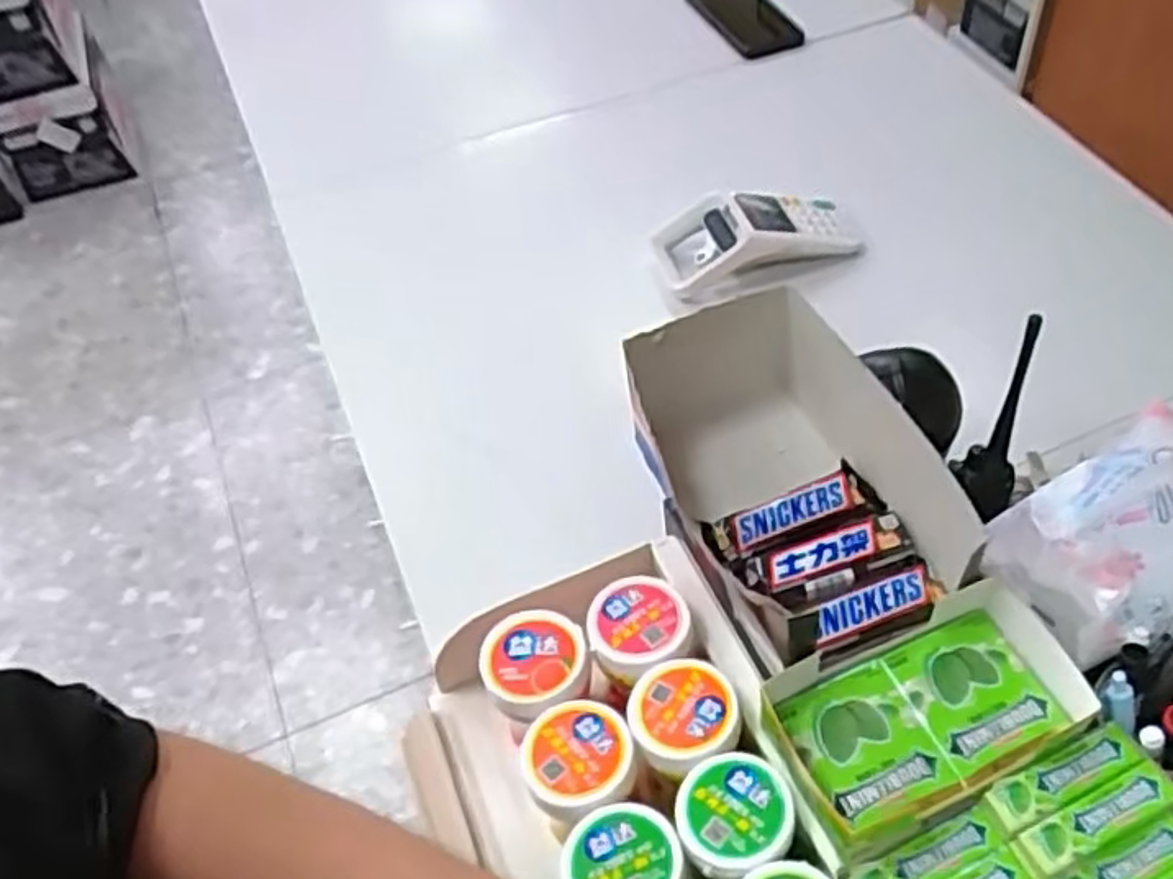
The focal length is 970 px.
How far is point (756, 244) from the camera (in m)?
0.800
